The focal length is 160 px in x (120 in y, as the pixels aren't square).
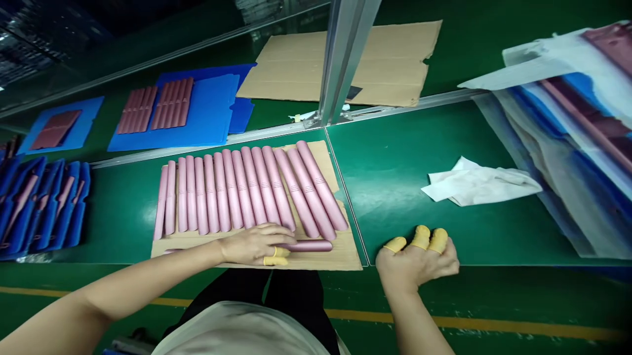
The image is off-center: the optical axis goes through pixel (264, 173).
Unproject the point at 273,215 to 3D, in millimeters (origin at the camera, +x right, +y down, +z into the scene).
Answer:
(20, 126, 357)

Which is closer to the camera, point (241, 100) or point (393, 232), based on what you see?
point (393, 232)

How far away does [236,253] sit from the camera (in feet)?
0.862

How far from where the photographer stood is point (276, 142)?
1.378ft

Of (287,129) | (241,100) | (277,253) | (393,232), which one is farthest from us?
(241,100)

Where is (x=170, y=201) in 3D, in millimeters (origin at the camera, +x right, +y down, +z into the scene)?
(-268, 104, 444)

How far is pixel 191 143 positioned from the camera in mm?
497

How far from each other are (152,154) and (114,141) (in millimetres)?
234

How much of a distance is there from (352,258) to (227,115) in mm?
574

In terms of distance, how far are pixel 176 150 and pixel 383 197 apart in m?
0.582

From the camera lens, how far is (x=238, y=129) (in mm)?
468

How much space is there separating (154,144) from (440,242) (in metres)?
0.797

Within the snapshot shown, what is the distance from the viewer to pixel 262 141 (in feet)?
1.431

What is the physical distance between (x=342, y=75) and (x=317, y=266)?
1.470 ft

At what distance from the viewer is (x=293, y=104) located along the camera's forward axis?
0.451 meters

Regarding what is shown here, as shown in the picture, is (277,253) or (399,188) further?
(399,188)

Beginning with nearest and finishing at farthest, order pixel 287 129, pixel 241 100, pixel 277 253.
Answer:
pixel 277 253 < pixel 287 129 < pixel 241 100

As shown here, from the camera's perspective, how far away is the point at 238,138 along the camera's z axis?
45.9cm

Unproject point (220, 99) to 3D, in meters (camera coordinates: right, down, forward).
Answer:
(-0.146, -0.331, 0.519)

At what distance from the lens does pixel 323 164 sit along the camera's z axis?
35.8 centimetres

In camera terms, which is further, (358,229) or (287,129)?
(287,129)

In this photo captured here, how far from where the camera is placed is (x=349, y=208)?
0.328m

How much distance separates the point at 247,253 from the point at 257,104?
0.518m
